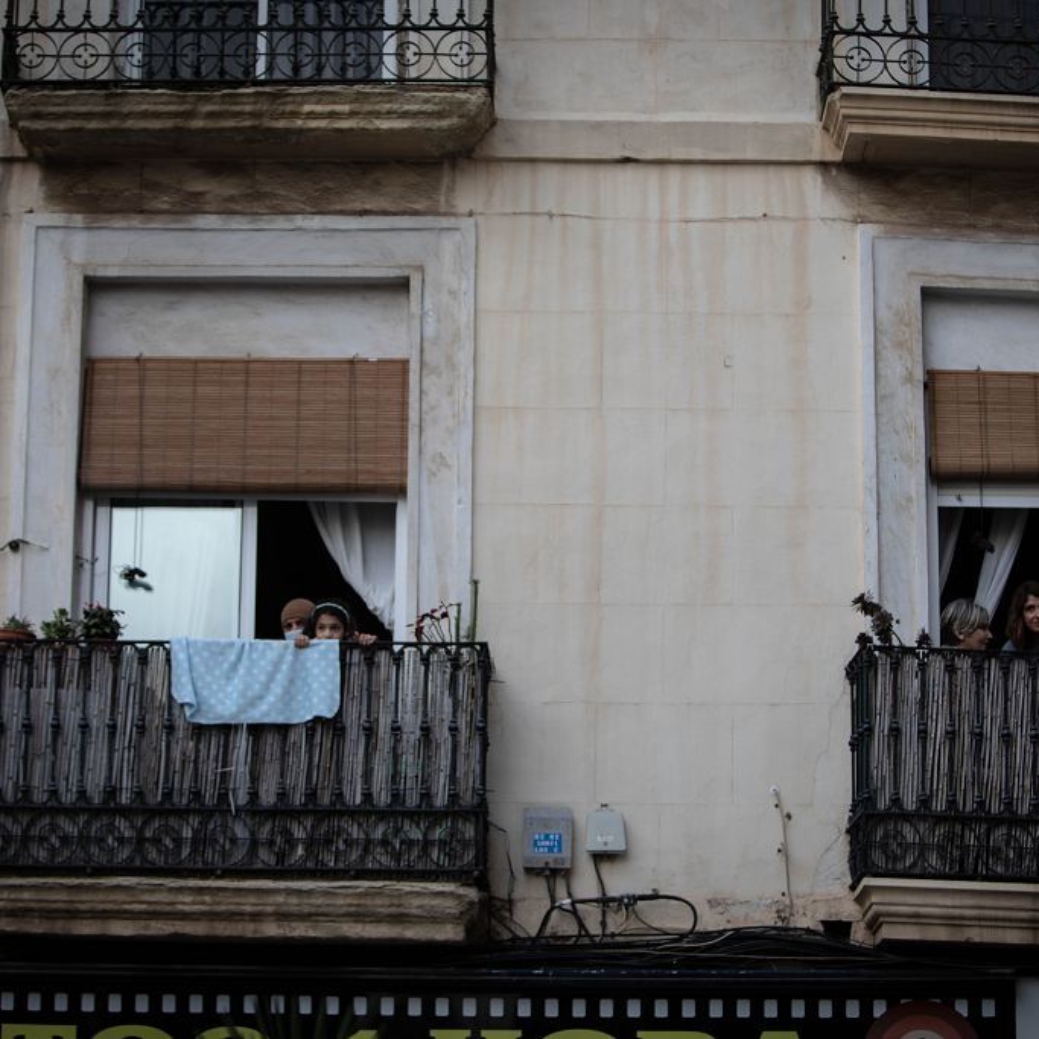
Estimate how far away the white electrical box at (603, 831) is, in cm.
1318.0
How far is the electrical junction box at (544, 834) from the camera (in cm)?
1313.3
